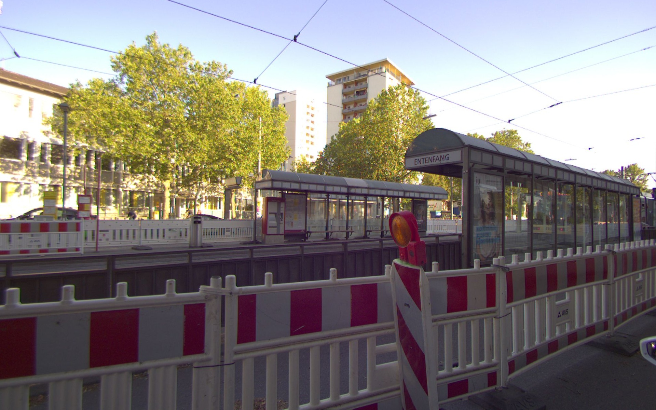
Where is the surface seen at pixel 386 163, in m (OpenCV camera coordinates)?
(7.46, -5.61, 44.81)

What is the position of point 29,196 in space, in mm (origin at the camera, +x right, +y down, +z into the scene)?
(-27383, -990, 30582)

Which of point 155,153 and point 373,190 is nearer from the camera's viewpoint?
point 373,190

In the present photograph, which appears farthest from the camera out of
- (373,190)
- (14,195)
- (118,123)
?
(14,195)

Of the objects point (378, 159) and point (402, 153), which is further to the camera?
point (378, 159)

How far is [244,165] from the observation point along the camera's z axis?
36.3 m

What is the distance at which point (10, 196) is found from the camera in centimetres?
2966

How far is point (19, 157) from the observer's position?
29.8m

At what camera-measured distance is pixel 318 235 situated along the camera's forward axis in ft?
55.5

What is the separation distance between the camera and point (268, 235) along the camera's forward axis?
14.6m

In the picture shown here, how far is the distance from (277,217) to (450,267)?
31.6ft

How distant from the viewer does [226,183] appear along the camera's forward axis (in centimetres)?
1995

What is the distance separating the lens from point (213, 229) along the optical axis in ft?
45.9

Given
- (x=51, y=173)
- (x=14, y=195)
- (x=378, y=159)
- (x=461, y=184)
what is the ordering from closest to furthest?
(x=461, y=184)
(x=14, y=195)
(x=51, y=173)
(x=378, y=159)

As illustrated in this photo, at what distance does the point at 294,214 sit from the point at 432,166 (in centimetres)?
859

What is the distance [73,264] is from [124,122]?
2134 cm

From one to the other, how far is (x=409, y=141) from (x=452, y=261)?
2.79m

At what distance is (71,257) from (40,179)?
123 ft

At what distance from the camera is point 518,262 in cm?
930

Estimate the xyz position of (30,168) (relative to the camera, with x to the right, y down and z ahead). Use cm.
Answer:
(-2726, -337, 3054)

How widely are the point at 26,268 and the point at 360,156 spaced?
45.3m

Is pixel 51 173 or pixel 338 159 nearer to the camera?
pixel 51 173

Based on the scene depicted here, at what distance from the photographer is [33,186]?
30643mm
